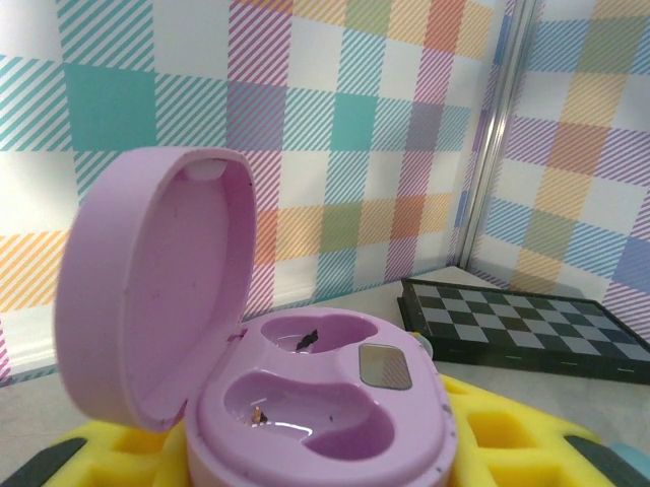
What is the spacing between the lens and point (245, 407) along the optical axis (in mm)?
63

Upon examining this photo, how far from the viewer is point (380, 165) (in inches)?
27.95

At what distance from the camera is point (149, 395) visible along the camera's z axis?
6.0 cm

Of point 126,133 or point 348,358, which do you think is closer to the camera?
point 348,358

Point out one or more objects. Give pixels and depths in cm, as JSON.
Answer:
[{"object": "open purple charging case", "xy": [325, 407], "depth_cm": 6.4}]

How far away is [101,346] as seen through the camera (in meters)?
0.045

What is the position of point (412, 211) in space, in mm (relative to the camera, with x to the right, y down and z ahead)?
(190, -68, 811)

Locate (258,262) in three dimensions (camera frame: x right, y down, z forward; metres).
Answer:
(-0.094, 0.027, 0.620)

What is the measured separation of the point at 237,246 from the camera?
9.2 centimetres

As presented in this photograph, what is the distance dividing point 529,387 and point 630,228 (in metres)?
0.385

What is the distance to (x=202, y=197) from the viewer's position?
7.7 cm

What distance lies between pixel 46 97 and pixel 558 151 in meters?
0.835

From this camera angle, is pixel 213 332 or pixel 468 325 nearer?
pixel 213 332

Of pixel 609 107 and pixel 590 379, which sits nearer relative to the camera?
pixel 590 379

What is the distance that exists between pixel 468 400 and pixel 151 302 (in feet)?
0.187

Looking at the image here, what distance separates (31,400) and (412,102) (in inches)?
27.26

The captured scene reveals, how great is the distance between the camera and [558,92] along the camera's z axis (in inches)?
29.99

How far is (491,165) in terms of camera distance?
2.852ft
